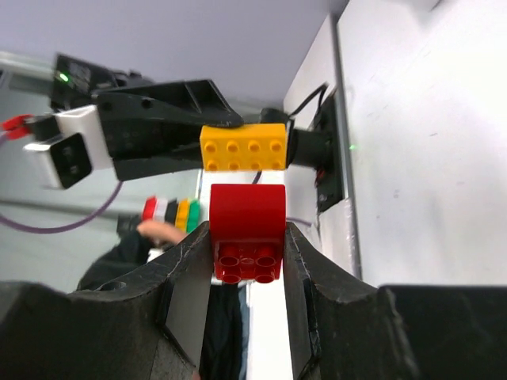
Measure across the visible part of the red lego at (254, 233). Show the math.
Actual size ≈ 3.0 cm
Edge pixels: (210, 233), (283, 233)
Apparent size = 283 - 210 = 73 px
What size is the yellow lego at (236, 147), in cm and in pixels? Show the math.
Actual size ≈ 6.3 cm
Edge pixels: (201, 149), (286, 146)
Apparent size = √((286 - 201)² + (149 - 146)²) = 85 px
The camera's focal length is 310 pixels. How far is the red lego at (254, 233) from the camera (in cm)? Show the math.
Depth = focal length × actual size / apparent size = 310 × 3.0 / 73 = 12.7 cm
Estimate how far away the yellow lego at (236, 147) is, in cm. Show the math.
Depth = focal length × actual size / apparent size = 310 × 6.3 / 85 = 23.0 cm
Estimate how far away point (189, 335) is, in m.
0.094
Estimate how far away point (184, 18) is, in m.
0.640
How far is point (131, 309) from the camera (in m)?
0.052
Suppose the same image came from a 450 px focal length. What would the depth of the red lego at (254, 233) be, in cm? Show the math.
Depth = focal length × actual size / apparent size = 450 × 3.0 / 73 = 18.5 cm
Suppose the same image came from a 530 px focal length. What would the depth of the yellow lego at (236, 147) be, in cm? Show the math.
Depth = focal length × actual size / apparent size = 530 × 6.3 / 85 = 39.3 cm
